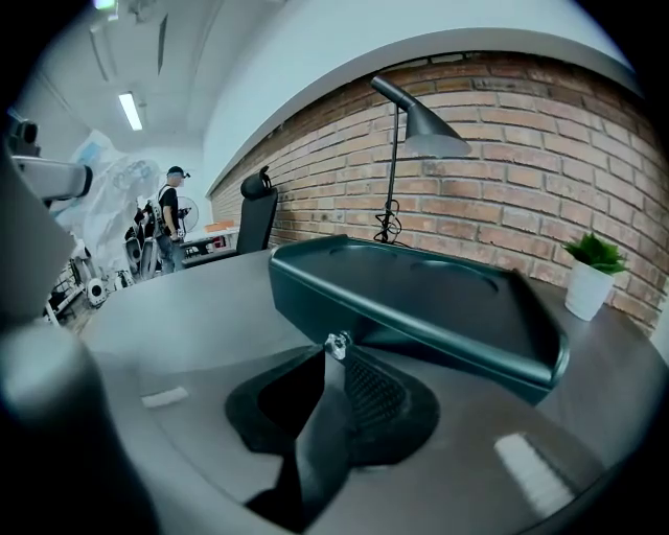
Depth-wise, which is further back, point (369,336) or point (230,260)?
That would be point (230,260).

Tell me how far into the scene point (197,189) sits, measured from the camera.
288.3 cm, roughly.

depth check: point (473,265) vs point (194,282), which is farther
Point (194,282) is more distant.

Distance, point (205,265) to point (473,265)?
It's about 55.5 cm.

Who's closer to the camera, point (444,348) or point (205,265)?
Point (444,348) sits closer.

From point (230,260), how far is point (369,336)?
approx 44.3 cm

